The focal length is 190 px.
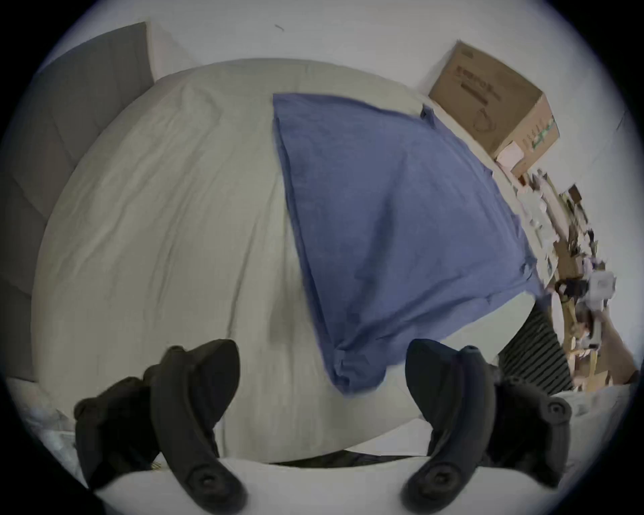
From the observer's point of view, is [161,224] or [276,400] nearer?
[276,400]

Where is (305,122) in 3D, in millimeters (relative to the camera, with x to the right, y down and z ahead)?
(-29, -229, 269)

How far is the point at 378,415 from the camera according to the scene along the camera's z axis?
14.5 cm

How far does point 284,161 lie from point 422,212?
0.198m

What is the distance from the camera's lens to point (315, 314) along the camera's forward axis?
0.165 m

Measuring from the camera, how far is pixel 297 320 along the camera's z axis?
158 millimetres

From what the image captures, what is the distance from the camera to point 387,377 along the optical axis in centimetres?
16.2

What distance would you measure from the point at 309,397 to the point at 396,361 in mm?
92

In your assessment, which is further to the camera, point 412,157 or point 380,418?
point 412,157

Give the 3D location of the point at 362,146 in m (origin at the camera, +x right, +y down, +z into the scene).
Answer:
(0.064, -0.180, 0.270)

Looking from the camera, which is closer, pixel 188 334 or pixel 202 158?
pixel 188 334

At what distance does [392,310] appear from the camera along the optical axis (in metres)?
0.180

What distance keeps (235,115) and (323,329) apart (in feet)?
1.173

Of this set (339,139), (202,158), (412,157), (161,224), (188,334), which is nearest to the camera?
(188,334)

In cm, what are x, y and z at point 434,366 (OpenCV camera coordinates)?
(4.9, 4.8, 6.5)

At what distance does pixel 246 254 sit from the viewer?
0.538 ft

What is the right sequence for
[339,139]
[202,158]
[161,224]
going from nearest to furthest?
[161,224], [202,158], [339,139]

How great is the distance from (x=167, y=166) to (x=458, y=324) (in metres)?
0.442

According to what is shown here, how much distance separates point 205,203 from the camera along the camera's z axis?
0.173m

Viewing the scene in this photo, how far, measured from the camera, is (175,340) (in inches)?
4.75

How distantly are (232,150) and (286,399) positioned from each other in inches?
11.49

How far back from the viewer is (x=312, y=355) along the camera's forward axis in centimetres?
15.2

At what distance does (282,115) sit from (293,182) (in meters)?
0.177
